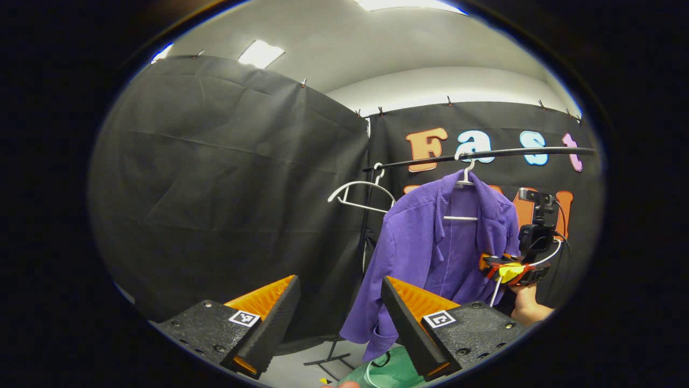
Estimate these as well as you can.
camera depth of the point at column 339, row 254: 0.969 metres
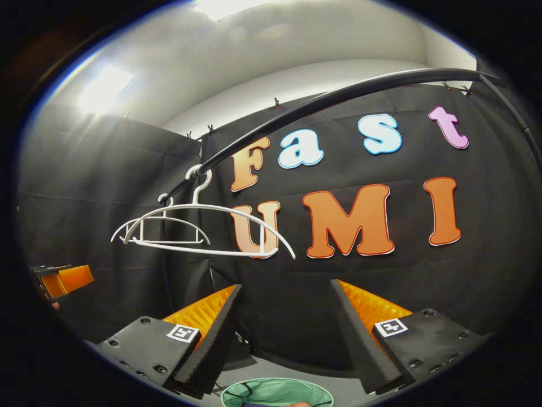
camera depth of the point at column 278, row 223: 0.881 metres
